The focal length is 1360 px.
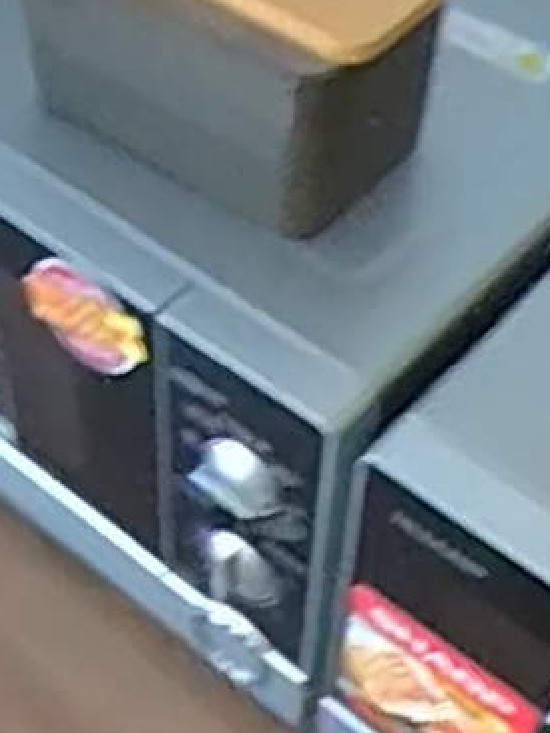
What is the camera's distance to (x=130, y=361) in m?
0.613

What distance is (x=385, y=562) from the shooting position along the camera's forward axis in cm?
56.9

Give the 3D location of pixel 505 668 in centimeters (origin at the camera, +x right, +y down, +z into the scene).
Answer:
(9.6, 12.5, 57.0)

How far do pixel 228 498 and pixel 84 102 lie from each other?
19.2 cm

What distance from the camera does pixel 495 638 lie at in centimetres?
56.0

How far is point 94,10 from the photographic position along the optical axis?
60.2cm

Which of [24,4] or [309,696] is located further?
[309,696]

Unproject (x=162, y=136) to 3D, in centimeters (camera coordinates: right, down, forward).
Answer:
(-5.1, -10.5, 61.8)

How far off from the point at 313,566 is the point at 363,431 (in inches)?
3.59

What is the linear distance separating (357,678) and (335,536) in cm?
10.4

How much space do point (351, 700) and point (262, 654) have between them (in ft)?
0.192

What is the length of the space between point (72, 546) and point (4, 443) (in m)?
0.069

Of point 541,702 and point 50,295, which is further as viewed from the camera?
point 50,295

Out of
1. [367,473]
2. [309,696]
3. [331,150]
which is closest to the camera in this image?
[367,473]

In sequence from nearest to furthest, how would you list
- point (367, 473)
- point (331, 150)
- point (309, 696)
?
point (367, 473) → point (331, 150) → point (309, 696)

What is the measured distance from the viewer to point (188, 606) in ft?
2.381

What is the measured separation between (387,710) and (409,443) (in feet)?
0.553

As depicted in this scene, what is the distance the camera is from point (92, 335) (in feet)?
2.058

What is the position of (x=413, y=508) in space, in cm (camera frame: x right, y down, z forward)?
(5.5, 5.6, 53.9)

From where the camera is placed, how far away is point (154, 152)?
2.038 ft

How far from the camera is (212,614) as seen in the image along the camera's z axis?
720 millimetres

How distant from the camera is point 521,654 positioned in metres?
0.559
